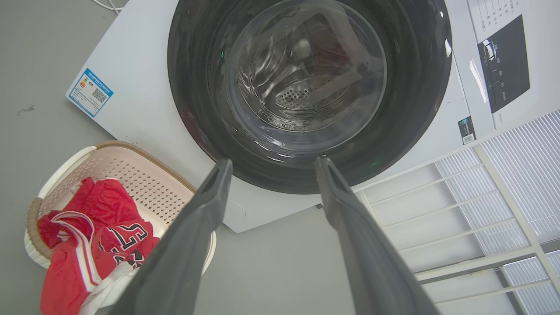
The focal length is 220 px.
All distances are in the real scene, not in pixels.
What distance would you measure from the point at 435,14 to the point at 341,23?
0.459 feet

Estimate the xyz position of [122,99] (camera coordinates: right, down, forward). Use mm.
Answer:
(-344, -112, 465)

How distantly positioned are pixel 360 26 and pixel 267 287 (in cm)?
83.9

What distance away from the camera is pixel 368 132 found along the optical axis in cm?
44.4

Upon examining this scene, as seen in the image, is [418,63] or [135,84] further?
[135,84]

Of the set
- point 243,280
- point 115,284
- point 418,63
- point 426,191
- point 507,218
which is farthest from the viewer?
point 426,191

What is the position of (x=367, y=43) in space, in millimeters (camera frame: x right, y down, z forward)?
(156, -189, 374)

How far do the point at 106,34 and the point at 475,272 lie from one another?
2.127m

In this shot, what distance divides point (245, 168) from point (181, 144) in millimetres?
172

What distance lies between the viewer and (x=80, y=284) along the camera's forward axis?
261 mm

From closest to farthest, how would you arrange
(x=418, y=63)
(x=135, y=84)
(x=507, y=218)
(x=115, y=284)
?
(x=115, y=284), (x=418, y=63), (x=135, y=84), (x=507, y=218)

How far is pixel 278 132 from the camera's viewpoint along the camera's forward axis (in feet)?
1.681

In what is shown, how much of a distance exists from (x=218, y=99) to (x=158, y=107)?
147mm

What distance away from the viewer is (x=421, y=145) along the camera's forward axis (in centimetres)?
46.6

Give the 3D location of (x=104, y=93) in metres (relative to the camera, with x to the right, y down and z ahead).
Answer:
(-0.383, -0.126, 0.460)

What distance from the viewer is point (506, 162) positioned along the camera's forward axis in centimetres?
130.6

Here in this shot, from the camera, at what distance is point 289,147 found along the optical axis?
519 mm

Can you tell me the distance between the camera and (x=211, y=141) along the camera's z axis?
46.1 cm

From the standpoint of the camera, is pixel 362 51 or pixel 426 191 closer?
pixel 362 51

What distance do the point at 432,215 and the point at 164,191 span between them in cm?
177.9

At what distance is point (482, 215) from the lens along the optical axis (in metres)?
1.356

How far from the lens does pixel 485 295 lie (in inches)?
50.59

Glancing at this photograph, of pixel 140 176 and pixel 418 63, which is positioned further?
pixel 140 176
